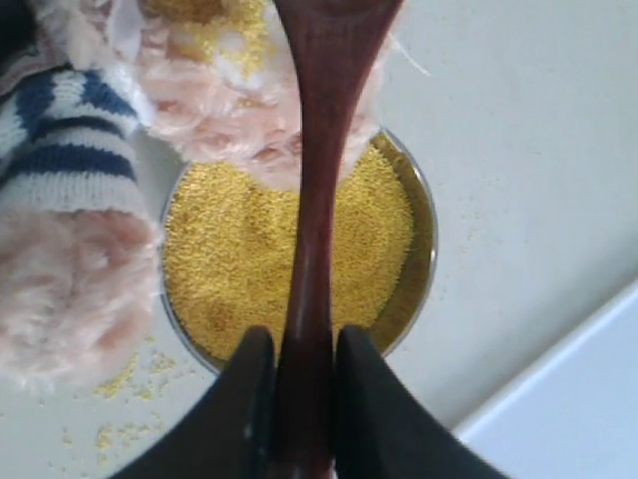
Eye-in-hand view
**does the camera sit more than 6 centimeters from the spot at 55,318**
yes

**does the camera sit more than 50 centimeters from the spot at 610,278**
no

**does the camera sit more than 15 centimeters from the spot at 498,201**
yes

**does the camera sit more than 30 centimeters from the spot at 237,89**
no

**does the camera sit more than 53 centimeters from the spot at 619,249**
no

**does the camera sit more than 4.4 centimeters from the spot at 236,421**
yes

